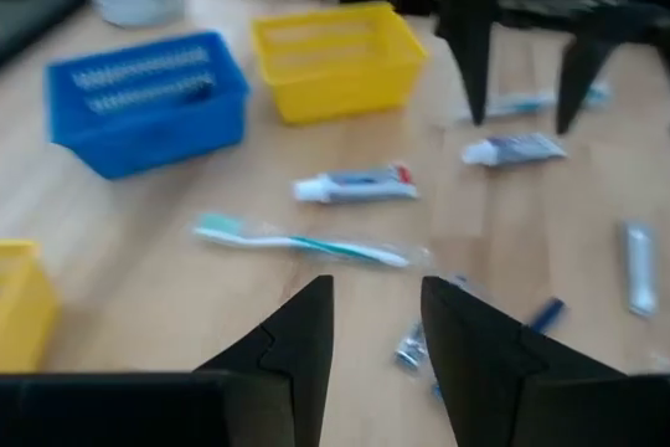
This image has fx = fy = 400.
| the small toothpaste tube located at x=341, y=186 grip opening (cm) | 2.5 |
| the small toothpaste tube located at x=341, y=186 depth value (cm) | 32.0 |
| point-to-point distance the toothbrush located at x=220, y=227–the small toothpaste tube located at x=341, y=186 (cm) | 9.8 |
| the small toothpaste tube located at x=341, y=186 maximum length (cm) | 9.9 |
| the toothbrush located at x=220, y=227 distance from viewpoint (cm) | 30.1 |
